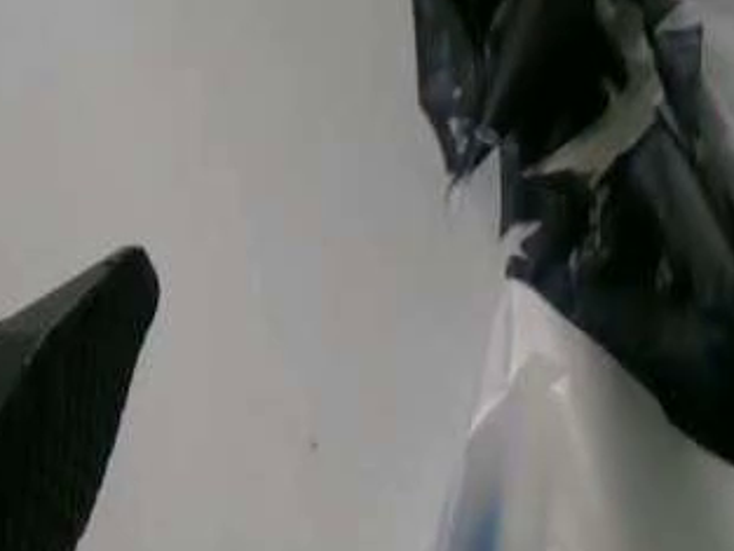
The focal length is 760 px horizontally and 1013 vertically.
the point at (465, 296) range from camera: 21.1 cm
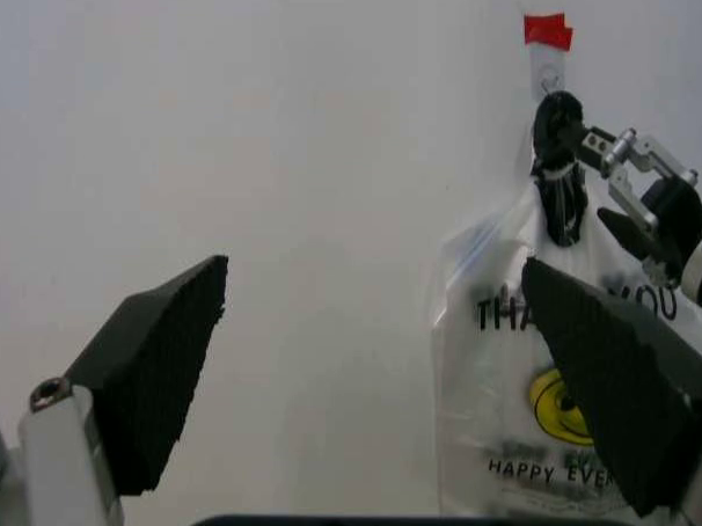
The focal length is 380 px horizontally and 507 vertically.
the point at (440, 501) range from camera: 47.7 cm
